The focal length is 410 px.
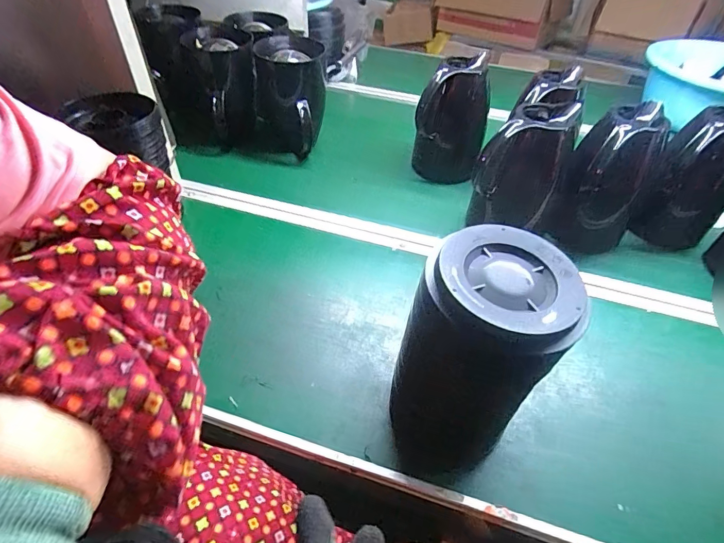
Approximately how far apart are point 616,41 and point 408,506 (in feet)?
5.86

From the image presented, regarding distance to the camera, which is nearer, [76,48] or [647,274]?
[76,48]

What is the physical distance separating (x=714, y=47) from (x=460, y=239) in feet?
3.27

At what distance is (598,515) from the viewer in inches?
15.77

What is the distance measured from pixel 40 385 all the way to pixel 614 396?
21.40 inches

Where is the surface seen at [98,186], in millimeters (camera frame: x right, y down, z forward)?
(-153, -49, 239)

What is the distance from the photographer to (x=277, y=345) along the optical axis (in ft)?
1.68

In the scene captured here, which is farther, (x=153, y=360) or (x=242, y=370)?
(x=242, y=370)

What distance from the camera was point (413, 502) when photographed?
1.845 ft

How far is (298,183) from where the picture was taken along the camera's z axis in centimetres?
77.0

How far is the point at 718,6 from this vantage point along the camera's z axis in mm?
1808

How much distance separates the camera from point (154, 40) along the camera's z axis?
0.72 metres

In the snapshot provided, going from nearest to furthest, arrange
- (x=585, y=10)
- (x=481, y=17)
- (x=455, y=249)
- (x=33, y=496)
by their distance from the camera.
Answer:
(x=33, y=496) < (x=455, y=249) < (x=481, y=17) < (x=585, y=10)

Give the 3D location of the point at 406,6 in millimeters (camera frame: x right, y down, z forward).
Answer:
(203, -1218, 1905)

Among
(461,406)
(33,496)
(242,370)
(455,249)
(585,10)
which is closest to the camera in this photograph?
(33,496)

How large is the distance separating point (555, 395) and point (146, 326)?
0.45 m

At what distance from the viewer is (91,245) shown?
0.20 m

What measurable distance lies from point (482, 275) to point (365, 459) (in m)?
0.23

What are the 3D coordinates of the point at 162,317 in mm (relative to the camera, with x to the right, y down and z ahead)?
(-104, 24, 216)

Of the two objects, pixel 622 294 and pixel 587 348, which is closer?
pixel 587 348

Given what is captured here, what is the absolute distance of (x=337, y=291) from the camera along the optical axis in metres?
0.59

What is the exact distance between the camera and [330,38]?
962mm

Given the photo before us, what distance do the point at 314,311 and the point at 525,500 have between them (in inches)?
12.57
